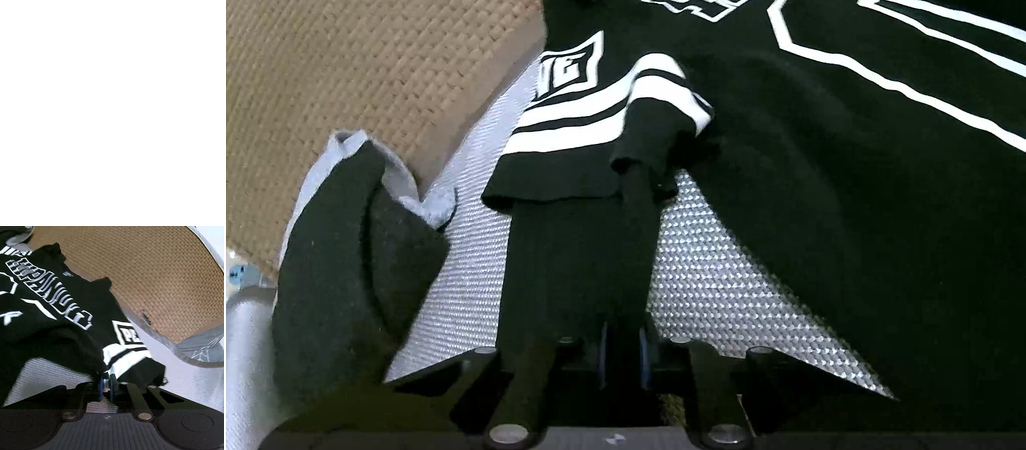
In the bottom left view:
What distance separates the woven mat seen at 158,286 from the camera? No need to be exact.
0.34 m

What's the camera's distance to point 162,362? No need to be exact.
0.29 m

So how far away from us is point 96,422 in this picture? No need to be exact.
0.05 m

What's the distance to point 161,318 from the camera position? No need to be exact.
0.37 m

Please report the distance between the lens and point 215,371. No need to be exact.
0.29 m

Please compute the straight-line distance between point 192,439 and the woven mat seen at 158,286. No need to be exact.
0.38 m

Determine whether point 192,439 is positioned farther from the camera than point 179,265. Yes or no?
no

